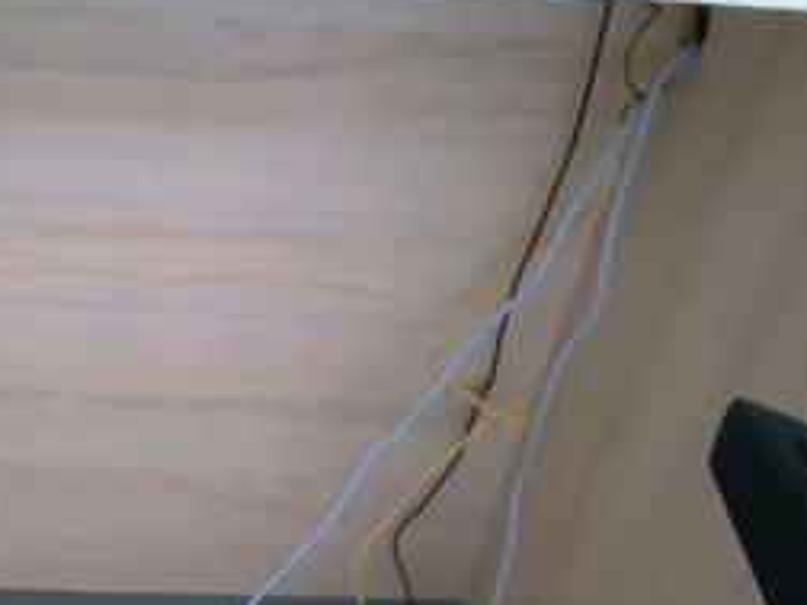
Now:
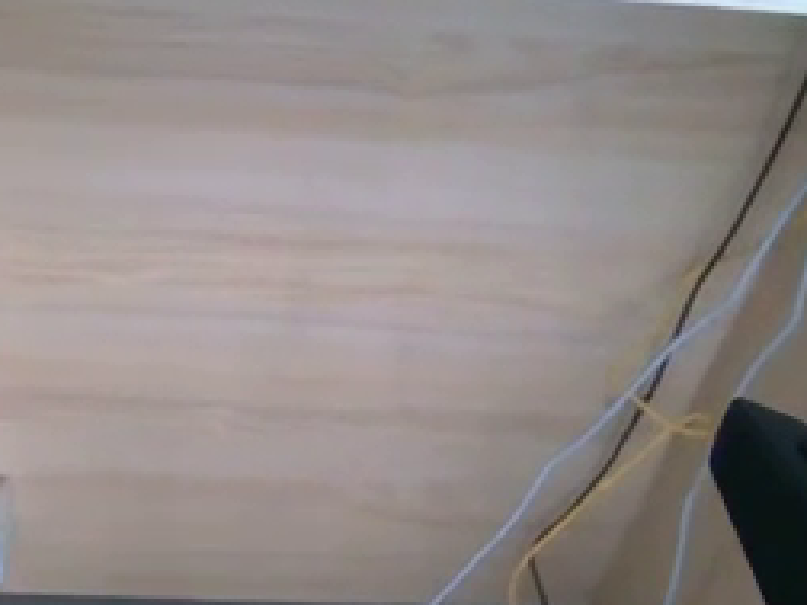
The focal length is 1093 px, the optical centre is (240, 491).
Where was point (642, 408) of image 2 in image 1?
[468, 395]
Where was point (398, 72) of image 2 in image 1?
[190, 58]
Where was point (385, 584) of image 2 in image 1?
[245, 574]
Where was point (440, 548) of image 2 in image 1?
[304, 539]
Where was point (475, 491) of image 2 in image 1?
[331, 481]
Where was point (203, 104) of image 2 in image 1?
[1, 92]
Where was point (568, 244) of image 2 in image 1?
[386, 231]
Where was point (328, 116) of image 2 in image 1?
[127, 104]
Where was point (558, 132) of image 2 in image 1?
[359, 118]
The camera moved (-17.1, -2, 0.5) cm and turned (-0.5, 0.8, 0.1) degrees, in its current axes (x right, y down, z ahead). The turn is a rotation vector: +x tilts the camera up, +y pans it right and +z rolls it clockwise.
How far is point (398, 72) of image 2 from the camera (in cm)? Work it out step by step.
Match in image 1: (190, 58)
Lens distortion: small
Without the rotation = (190, 58) rotated by (0.5, -0.8, -0.1) degrees = (174, 47)
Parallax in x = 174 - 398 = -224 px
Pixels from centre = 174 - 240 = -66 px
Depth = (focal length × move right - pixels from centre × move ahead) / parallax = (1093 × (-17.1) - (-66) × 0.5) / (-224) = (-18690.3 - (-33)) / (-224) = -18657.3 / (-224) = 83.3 cm
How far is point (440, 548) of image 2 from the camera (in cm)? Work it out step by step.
Match in image 1: (304, 539)
Lens distortion: small
Without the rotation = (304, 539) rotated by (0.5, -0.8, -0.1) degrees = (289, 529)
Parallax in x = 289 - 440 = -151 px
Pixels from centre = 289 - 240 = 49 px
Depth = (focal length × move right - pixels from centre × move ahead) / parallax = (1093 × (-17.1) - 49 × 0.5) / (-151) = (-18690.3 - 24.5) / (-151) = -18714.8 / (-151) = 123.9 cm
